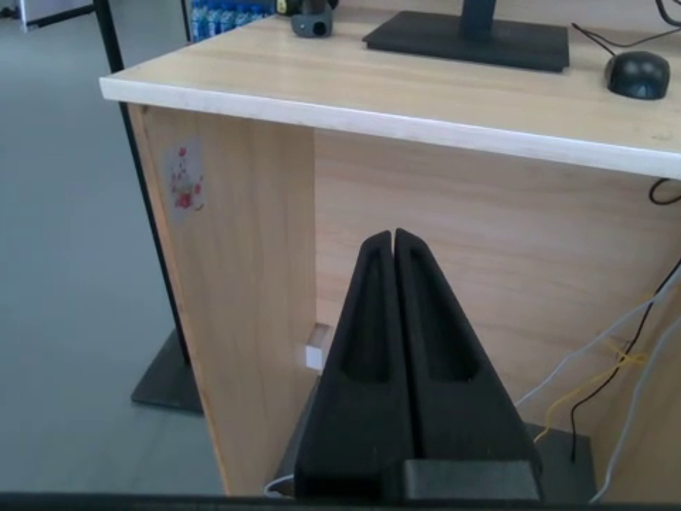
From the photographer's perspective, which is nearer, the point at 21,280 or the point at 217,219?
the point at 217,219

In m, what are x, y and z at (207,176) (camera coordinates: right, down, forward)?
(-0.156, -0.093, 0.553)

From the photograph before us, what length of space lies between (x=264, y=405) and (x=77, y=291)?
3.336 ft

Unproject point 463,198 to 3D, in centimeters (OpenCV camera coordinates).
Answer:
(24.5, -11.4, 90.8)

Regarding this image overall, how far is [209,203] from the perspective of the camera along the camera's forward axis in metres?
0.569

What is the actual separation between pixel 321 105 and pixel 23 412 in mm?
1371

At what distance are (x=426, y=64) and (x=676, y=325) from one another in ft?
2.579

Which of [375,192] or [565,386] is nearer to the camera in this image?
[375,192]

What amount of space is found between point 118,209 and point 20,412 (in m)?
0.878

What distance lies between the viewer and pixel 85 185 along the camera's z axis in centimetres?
203.8

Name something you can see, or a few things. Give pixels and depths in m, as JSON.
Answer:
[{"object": "counter", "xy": [474, 178], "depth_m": 0.879}]

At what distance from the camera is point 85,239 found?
1.794 metres

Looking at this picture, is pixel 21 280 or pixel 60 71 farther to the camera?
pixel 60 71

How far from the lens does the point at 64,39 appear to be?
3.589m

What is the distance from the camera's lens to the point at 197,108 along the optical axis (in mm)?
384

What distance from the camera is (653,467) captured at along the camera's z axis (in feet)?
2.901

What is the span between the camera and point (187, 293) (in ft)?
1.834

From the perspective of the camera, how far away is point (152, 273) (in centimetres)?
163.3
